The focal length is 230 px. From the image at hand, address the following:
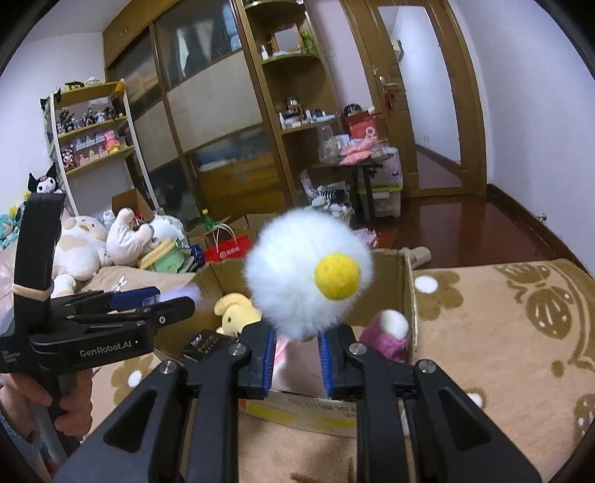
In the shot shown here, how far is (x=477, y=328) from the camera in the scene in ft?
0.635

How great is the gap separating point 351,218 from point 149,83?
71.75 inches

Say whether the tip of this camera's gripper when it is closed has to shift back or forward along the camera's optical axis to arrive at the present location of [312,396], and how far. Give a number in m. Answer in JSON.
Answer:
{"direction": "back", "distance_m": 0.023}

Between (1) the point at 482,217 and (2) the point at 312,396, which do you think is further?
(1) the point at 482,217

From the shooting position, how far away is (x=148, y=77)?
110.8 centimetres

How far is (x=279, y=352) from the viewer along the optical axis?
5.27 inches

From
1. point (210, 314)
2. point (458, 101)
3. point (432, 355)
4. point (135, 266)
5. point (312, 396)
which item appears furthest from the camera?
point (458, 101)

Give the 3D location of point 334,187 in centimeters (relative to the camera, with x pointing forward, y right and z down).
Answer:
(135.9, 23.2, -36.3)

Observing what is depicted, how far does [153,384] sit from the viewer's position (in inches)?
1.99

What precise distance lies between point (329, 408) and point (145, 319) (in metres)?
0.132

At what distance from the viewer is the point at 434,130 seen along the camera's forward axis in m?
1.383

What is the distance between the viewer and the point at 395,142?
1486mm

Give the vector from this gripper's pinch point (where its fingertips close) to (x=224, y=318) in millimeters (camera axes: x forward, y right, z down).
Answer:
(138, -91, 52)

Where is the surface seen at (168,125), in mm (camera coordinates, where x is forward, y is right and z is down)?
(1260, -895, -848)

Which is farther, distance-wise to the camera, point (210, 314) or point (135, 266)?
point (135, 266)

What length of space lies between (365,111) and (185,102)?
1193mm

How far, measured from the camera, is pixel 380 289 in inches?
8.87

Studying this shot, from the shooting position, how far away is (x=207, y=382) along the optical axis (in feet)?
0.185

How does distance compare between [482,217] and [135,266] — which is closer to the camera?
[135,266]

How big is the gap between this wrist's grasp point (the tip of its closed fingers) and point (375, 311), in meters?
0.147

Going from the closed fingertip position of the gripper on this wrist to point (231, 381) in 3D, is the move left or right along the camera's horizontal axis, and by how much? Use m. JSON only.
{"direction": "left", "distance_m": 0.021}

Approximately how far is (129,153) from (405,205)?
2261 millimetres

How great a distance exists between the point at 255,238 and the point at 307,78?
3.378ft

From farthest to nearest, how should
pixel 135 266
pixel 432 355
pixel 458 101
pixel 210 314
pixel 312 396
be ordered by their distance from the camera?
pixel 458 101 > pixel 135 266 > pixel 210 314 > pixel 432 355 > pixel 312 396

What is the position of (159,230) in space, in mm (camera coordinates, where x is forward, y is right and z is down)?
(940, -640, -75)

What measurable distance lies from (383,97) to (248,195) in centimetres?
122.2

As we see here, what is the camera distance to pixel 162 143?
135.0cm
